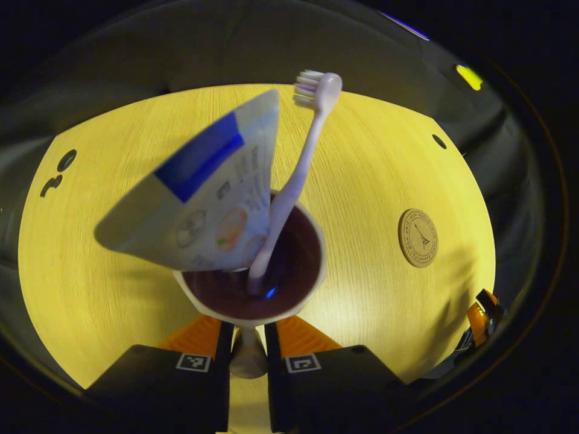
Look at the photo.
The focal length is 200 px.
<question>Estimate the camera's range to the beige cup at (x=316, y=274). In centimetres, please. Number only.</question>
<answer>9.5</answer>
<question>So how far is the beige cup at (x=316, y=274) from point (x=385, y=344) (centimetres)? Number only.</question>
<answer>21.0</answer>
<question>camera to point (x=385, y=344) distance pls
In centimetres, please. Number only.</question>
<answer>17.6</answer>
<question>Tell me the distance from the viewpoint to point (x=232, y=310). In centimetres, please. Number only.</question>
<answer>8.8</answer>
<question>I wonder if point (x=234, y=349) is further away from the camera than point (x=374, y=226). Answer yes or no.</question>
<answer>no</answer>
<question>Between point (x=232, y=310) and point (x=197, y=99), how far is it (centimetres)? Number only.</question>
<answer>34.2</answer>
